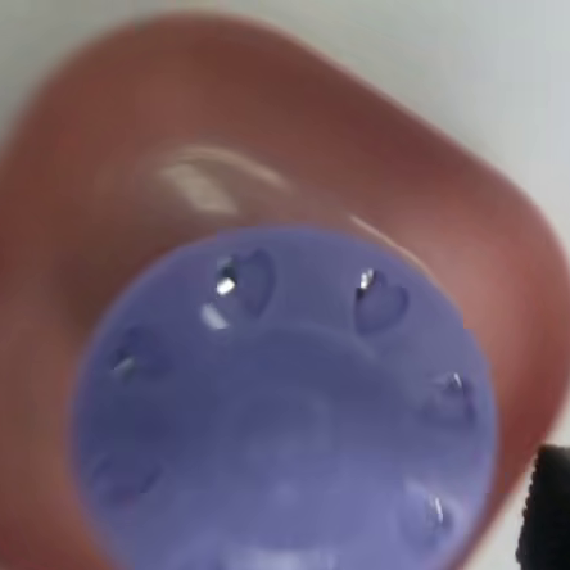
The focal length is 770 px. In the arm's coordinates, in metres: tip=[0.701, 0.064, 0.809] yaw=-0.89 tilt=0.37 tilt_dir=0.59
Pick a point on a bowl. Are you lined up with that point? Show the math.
Bowl: pixel (64, 168)
Where the gripper would land: (228, 456)
Gap right in the image ≈ -0.037 m
Gap up in the image ≈ 0.064 m
Image right, in the arm's axes = (cos(yaw), sin(yaw)) = (cos(-0.89), sin(-0.89)) = (0.629, -0.777)
Image up, in the arm's axes = (-sin(yaw), cos(yaw)) = (0.777, 0.629)
Move = gap right × image right + gap up × image up = -0.037 × (0.629, -0.777) + 0.064 × (0.777, 0.629) = (0.026, 0.069) m
Target = tip + move = (0.701, 0.064) + (0.026, 0.069) = (0.727, 0.133) m
Distance to move = √(0.026² + 0.069²) = 0.074 m
Lined up (within 0.02 m)? 0.074 ≥ 0.02, so no
